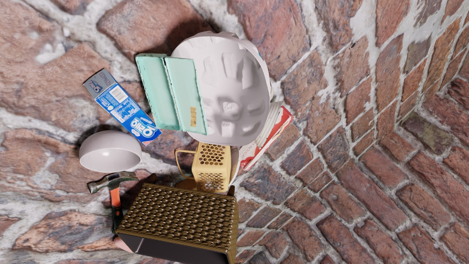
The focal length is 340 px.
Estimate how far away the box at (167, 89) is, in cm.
71.6
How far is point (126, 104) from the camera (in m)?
0.713
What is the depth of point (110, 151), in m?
0.745
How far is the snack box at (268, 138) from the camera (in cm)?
123.3
